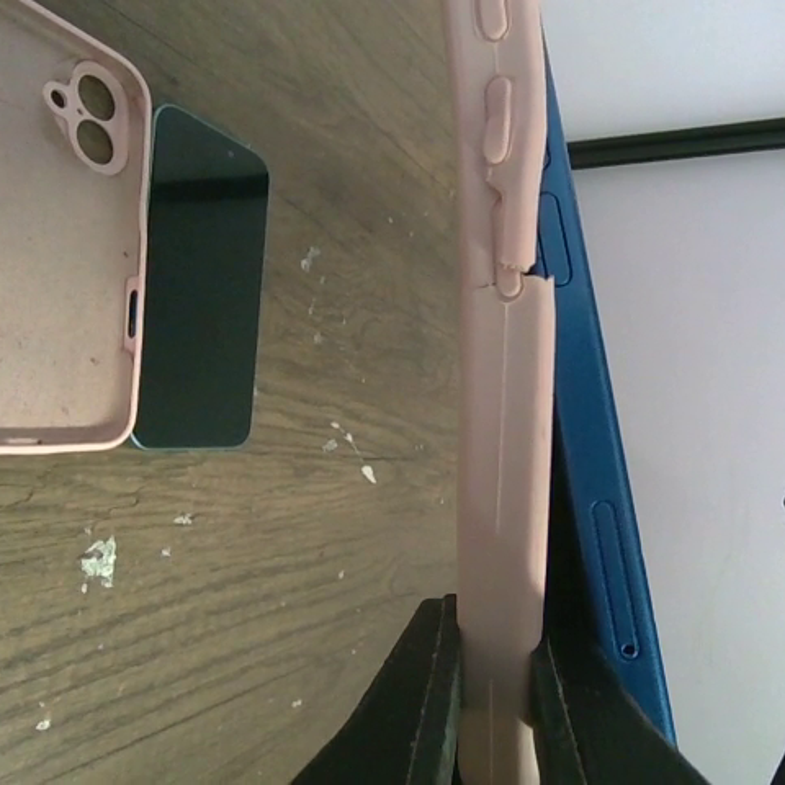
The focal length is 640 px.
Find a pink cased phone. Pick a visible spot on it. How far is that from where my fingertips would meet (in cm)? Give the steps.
Where the fingertips would meet: pixel (493, 631), depth ≈ 9.5 cm
Pink cased phone: pixel (494, 44), depth ≈ 7.6 cm
Forward = object depth − fingertip depth = 7.6 − 9.5 = -1.9 cm
Right of the fingertips ≈ 0.0 cm
Down from the fingertips ≈ -7.7 cm
Distance = √(forward² + right² + down²) = √((-1.9)² + 0.0² + (-7.7)²) = 7.9 cm
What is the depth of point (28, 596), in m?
0.226
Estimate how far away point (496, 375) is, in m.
0.076
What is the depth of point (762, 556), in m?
0.781
